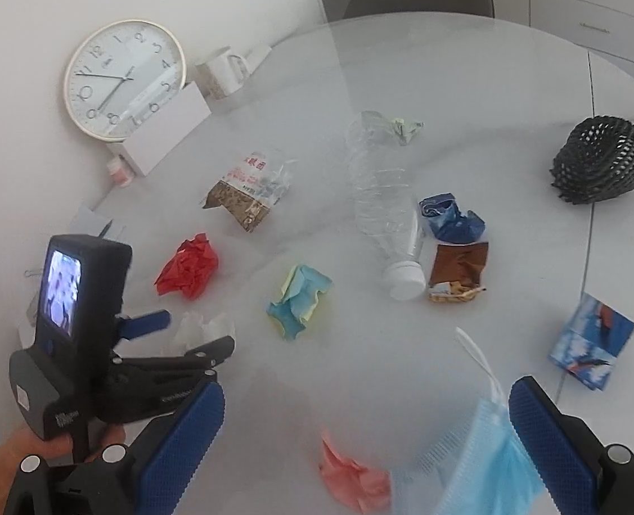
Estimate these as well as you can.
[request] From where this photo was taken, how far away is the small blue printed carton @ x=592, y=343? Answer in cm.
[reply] Approx. 18.0 cm.
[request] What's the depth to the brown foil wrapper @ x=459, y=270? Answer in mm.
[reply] Approx. 263 mm.
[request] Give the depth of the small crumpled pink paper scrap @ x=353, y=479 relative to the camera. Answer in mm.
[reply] Approx. 196 mm.
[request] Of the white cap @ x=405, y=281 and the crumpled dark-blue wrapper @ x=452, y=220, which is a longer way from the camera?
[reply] The crumpled dark-blue wrapper.
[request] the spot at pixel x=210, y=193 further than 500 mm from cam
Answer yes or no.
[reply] No.
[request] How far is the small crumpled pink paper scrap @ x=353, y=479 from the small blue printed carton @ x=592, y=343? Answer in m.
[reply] Approx. 0.193 m.
